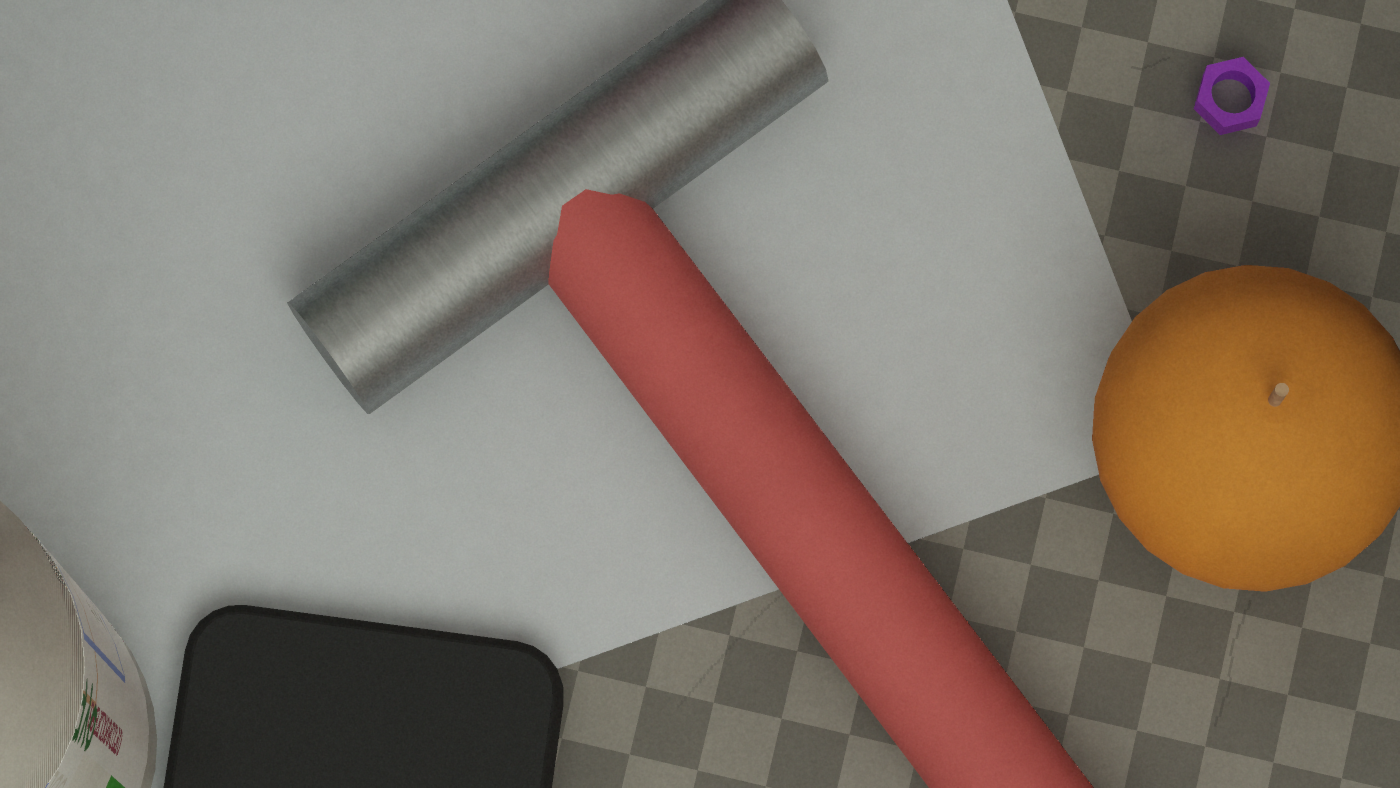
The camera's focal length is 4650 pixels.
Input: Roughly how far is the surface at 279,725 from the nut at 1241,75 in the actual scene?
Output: 8.9 inches
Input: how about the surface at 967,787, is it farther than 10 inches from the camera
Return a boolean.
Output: True
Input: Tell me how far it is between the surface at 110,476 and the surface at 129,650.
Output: 1.4 inches
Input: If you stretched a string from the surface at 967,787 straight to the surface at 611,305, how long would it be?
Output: 4.5 inches
